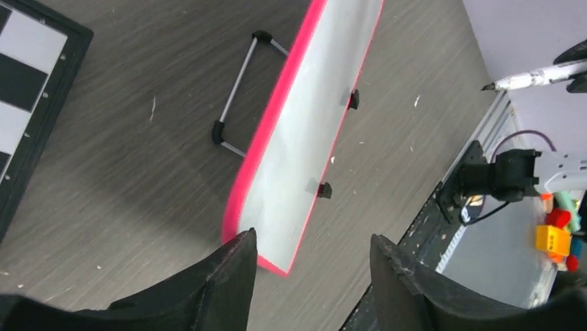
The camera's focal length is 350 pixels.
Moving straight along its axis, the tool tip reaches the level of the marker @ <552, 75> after 9.2cm.
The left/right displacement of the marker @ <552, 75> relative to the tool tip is 13.3cm right.
